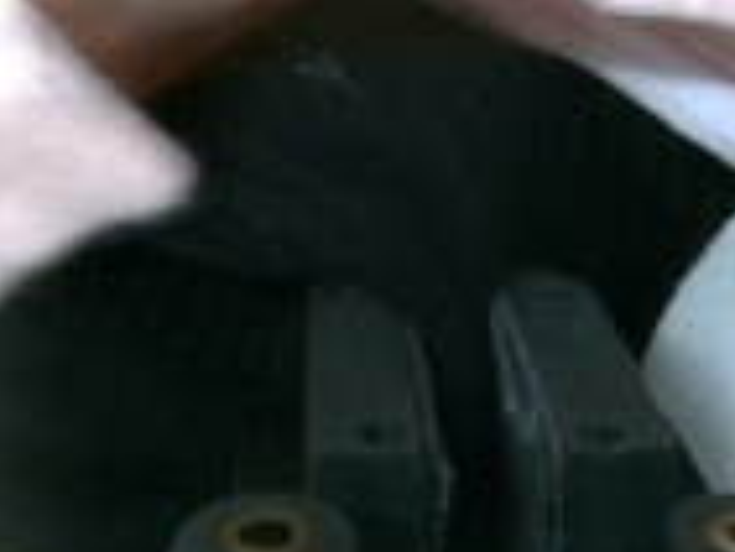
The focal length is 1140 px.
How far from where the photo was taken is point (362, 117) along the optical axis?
0.105 meters

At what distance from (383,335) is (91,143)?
0.092 feet

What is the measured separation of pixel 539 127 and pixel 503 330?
2.2cm

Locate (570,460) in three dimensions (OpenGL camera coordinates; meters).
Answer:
(0.014, -0.013, -0.077)

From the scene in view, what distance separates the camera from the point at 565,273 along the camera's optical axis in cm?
11.3

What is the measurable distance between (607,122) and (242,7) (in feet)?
0.120

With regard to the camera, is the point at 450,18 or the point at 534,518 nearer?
the point at 534,518

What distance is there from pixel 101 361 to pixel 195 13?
0.108 feet

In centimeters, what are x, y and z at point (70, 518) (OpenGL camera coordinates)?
(-2.8, -2.2, -10.4)

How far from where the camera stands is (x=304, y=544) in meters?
0.070

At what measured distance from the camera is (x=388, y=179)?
106mm

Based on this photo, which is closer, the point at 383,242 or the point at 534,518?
the point at 534,518

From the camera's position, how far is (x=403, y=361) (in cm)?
8.9

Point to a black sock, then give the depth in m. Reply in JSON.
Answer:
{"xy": [362, 153], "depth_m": 0.106}

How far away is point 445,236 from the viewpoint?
10.7 cm

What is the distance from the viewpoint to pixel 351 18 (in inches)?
4.02

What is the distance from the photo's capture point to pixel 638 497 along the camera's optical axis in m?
0.078

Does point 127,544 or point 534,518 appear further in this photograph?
point 127,544
